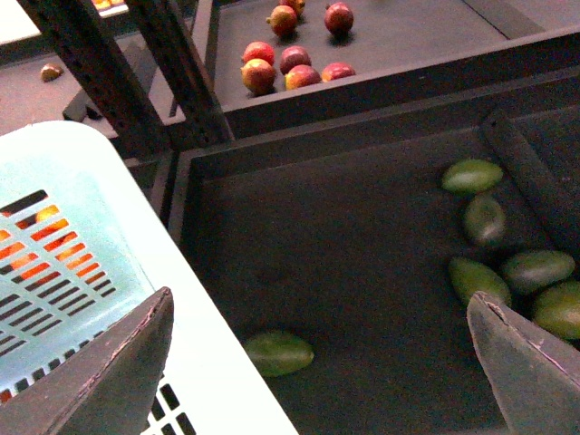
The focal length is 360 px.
planar end effector move to the dark green fruit seen at (276, 352) - left 0.026 metres / down 0.310 metres
the basket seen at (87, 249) left or right of hand - left
forward reach from the gripper tips to the basket - 0.147 metres
